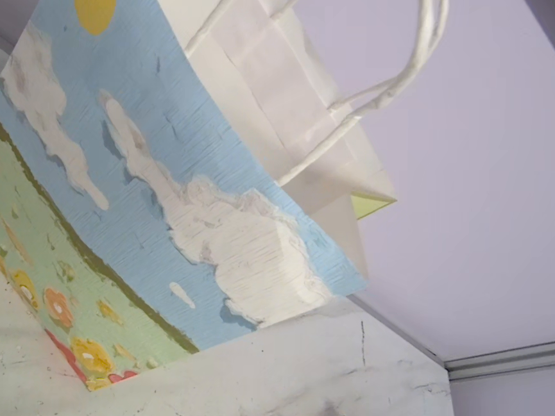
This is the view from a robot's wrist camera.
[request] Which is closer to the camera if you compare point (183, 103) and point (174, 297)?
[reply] Point (183, 103) is the nearer one.
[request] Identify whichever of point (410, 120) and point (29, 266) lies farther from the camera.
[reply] It's point (410, 120).
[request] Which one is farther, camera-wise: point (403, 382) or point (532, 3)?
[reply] Point (403, 382), I'd say.
